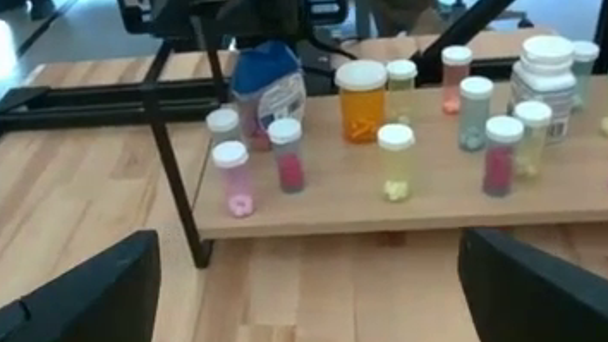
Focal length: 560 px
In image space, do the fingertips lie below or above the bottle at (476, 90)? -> Below
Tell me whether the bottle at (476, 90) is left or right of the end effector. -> Right
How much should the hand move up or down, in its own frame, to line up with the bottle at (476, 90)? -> Down by 4.9cm
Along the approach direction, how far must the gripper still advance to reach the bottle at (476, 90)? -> 35.3cm
